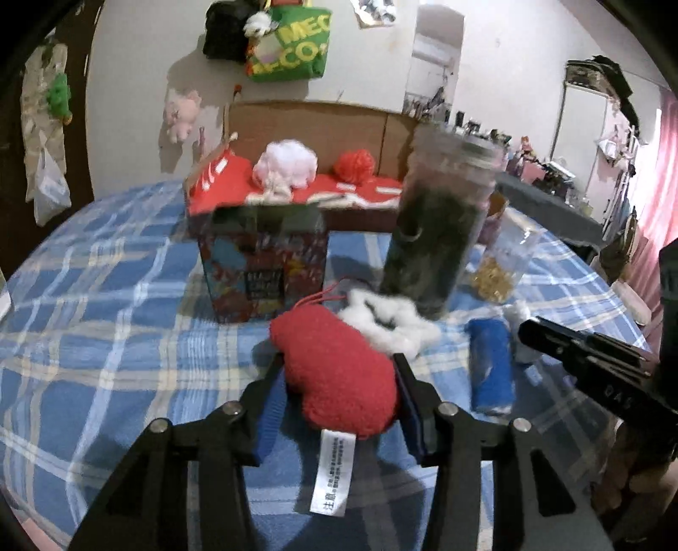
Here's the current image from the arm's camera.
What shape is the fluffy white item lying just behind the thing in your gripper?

It is shaped like a star with a hole in the middle.

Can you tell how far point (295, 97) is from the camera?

95.3 centimetres

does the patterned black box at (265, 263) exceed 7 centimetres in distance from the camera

Yes

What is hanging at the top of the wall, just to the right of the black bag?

It is a green bag with yellow lettering.

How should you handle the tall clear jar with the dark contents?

Grip it firmly around the body and keep it upright.

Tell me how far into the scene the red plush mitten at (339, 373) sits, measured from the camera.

9.4 centimetres

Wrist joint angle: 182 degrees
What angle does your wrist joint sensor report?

182 degrees

